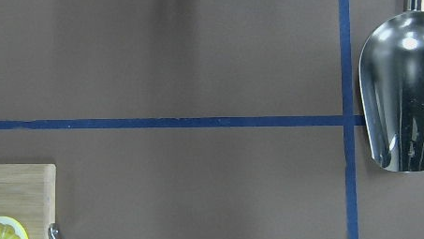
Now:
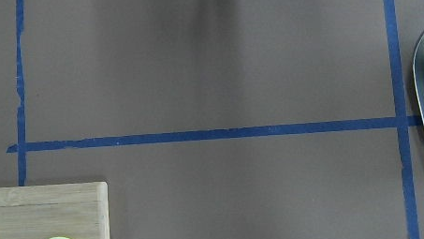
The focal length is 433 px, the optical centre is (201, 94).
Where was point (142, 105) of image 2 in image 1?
[96, 90]
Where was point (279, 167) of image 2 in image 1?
[226, 159]
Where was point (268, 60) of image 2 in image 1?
[223, 52]
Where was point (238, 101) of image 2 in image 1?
[190, 91]
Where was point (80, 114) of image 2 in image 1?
[33, 95]
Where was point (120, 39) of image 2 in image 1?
[78, 23]
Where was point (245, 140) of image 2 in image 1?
[195, 130]
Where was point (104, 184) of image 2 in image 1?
[52, 166]
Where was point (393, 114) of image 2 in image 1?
[340, 113]
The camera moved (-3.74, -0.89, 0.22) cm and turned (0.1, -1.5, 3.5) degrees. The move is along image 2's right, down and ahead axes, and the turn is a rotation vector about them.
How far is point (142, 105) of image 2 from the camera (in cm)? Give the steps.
Same point in image 1: (96, 90)
Lens distortion: small
Corrected for the turn = (96, 90) rotated by (-0.1, 1.5, -3.5) degrees = (108, 97)
Shift in x = 108 − 142 = -34 px
Pixels from centre = 108 − 201 = -93 px
Depth = (focal length × move right − pixels from centre × move ahead) ÷ shift = (433 × (-3.74) − (-93) × 0.22) ÷ (-34) = (-1619.42 − (-20.46)) ÷ (-34) = -1598.96 ÷ (-34) = 47.0 cm
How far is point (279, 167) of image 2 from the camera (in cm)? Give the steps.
Same point in image 1: (226, 159)
Lens distortion: small
Corrected for the turn = (226, 159) rotated by (-0.1, 1.5, -3.5) degrees = (241, 158)
Shift in x = 241 − 279 = -38 px
Pixels from centre = 241 − 201 = 40 px
Depth = (focal length × move right − pixels from centre × move ahead) ÷ shift = (433 × (-3.74) − 40 × 0.22) ÷ (-38) = (-1619.42 − 8.8) ÷ (-38) = -1628.22 ÷ (-38) = 42.8 cm
